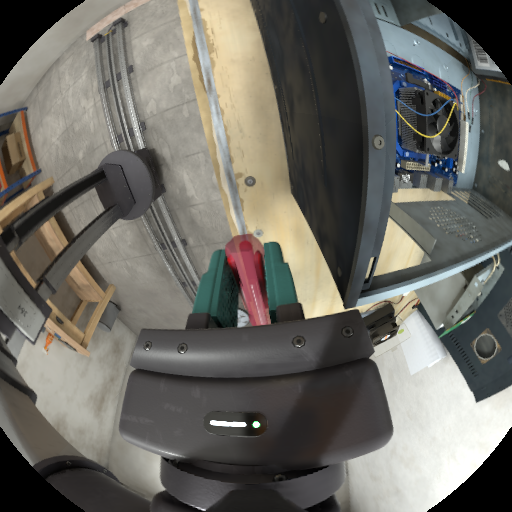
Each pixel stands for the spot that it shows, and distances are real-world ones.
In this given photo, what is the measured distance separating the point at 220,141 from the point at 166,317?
2.308 metres

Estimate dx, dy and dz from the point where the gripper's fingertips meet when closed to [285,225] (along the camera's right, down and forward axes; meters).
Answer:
(0.045, -0.050, 0.122)

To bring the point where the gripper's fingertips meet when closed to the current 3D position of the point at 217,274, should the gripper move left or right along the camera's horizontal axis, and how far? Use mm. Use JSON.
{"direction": "left", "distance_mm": 17}

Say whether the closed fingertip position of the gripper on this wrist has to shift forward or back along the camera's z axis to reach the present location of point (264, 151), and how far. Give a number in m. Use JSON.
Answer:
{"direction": "forward", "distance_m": 0.059}

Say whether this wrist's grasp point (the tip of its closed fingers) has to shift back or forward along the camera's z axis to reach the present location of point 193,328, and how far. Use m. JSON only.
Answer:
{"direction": "back", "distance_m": 0.058}

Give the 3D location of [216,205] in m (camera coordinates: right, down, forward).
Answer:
(-0.260, -0.332, 1.169)

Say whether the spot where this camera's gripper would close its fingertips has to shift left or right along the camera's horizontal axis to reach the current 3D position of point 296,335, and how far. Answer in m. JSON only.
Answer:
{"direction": "right", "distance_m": 0.018}

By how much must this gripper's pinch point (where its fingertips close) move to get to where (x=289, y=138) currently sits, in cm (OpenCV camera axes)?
(3.6, -11.9, 1.9)

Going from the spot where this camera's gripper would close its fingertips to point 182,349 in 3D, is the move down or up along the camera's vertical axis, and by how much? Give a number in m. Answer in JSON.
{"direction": "down", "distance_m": 0.028}

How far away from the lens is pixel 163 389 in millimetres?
47

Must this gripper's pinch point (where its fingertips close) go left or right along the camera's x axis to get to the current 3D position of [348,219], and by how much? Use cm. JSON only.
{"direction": "right", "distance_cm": 4.3}

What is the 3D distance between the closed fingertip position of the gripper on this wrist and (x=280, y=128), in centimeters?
15.9

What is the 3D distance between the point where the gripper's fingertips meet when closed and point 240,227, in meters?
0.147

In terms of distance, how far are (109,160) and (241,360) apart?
1.167 metres

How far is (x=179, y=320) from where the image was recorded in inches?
81.03

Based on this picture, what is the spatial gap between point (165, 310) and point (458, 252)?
90.78 inches

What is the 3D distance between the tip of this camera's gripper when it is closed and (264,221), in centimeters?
13.1

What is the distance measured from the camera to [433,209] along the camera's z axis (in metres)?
0.139

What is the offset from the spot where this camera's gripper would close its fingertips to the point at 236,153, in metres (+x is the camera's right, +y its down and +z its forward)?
(-0.018, -0.126, 0.060)

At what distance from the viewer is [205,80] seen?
0.139 meters
